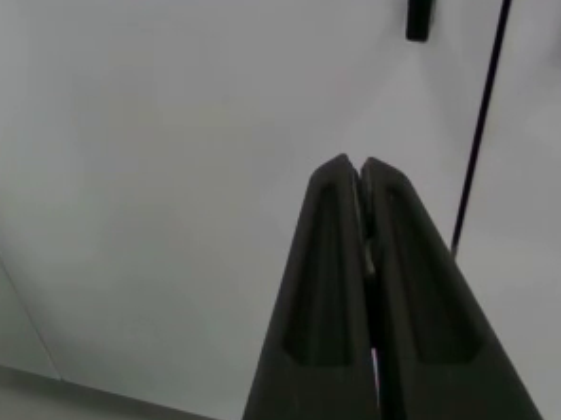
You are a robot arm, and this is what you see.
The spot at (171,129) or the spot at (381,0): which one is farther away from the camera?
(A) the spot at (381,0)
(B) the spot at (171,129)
B
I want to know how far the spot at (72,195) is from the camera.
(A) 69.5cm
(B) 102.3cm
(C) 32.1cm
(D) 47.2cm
D
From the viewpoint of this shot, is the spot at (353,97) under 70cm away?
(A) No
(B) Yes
B
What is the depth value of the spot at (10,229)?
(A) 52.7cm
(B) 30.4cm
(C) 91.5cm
A
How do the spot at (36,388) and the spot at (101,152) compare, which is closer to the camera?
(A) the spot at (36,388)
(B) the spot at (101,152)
B
